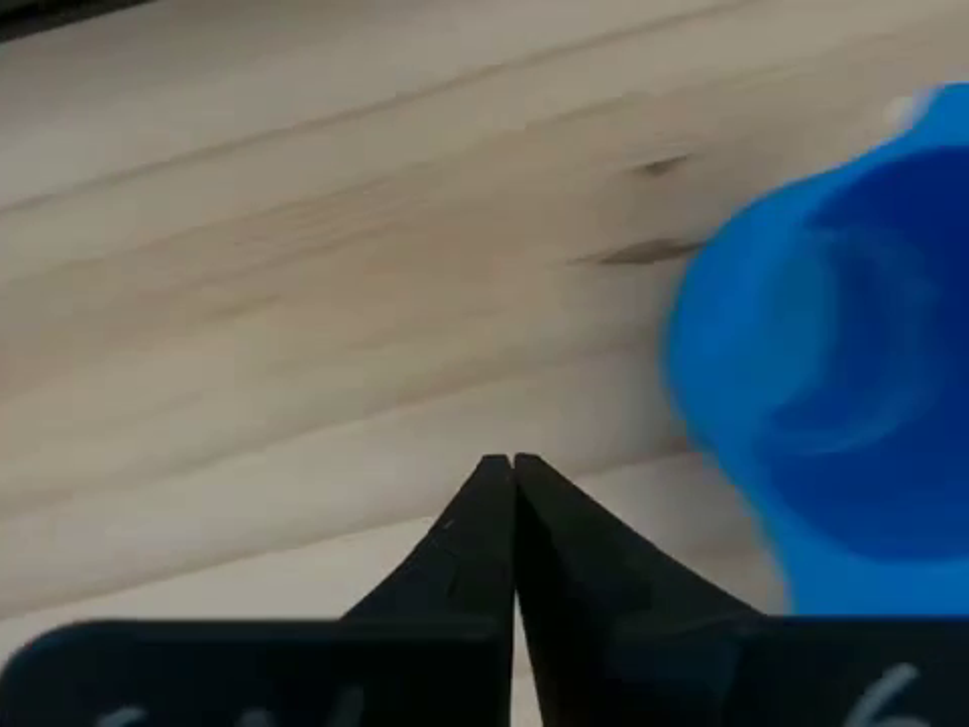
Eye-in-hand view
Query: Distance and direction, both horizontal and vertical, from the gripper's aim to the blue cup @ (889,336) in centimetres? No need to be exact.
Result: The sideways and vertical offset from the gripper's axis to the blue cup @ (889,336) is 10 cm right and 1 cm up.
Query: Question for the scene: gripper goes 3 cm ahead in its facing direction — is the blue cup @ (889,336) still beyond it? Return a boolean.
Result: True
